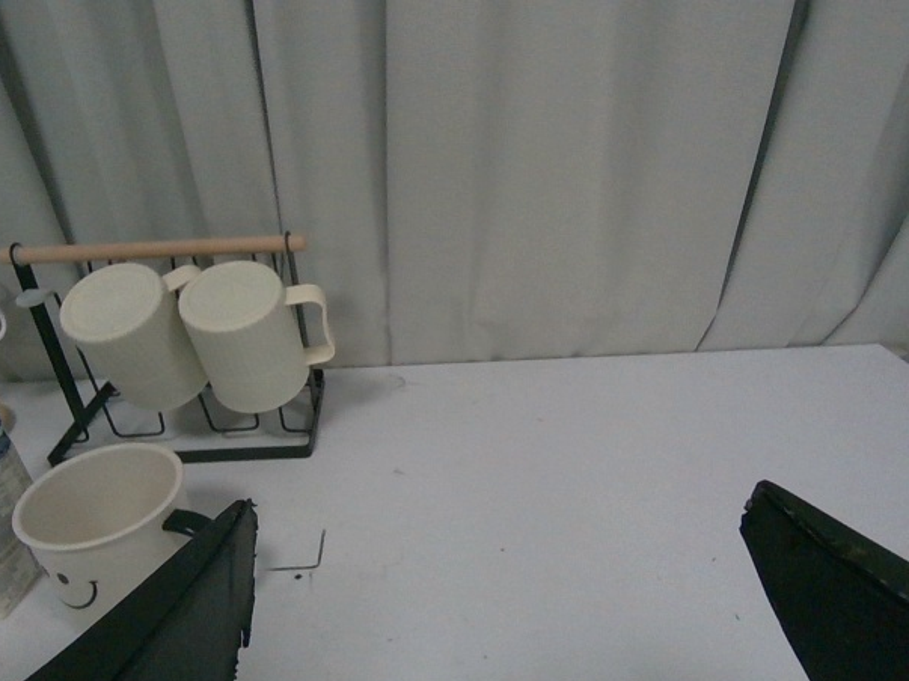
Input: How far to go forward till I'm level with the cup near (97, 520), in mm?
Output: 213 mm along the approach axis.
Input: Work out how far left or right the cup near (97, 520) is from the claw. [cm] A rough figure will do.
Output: I'd say 23 cm left.
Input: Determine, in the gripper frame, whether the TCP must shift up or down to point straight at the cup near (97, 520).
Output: Move down.
